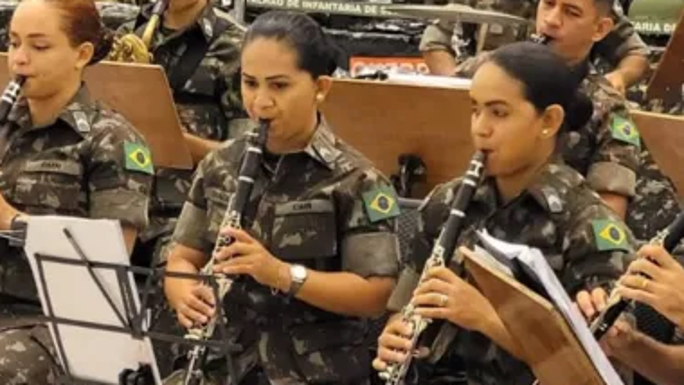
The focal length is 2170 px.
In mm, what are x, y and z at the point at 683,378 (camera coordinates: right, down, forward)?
(631, 345, 4059)

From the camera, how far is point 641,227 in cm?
606

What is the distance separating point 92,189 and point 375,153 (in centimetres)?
86

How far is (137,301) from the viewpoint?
12.8 feet

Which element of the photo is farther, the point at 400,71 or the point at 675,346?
the point at 400,71

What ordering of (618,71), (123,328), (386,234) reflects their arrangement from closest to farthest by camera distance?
(123,328), (386,234), (618,71)

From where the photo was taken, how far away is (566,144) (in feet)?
16.9

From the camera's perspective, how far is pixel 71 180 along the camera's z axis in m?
4.88

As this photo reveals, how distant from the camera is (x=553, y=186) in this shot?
172 inches

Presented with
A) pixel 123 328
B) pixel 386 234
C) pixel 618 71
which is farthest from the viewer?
pixel 618 71

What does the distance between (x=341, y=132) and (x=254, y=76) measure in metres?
0.83

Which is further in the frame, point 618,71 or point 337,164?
point 618,71

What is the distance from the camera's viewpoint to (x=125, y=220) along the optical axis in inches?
190

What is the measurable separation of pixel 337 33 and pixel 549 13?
9.42ft

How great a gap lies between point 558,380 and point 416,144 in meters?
2.02

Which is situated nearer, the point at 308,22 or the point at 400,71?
the point at 308,22

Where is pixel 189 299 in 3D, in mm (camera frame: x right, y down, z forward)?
(-313, 220, 4472)

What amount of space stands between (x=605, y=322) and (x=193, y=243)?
1.14 m

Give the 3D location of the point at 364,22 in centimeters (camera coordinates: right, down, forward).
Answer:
(9, -69, 875)

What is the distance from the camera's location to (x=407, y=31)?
8.66m

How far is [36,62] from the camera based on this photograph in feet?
16.1

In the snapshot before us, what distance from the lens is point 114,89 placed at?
5.60 meters

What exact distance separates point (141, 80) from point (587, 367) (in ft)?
8.39
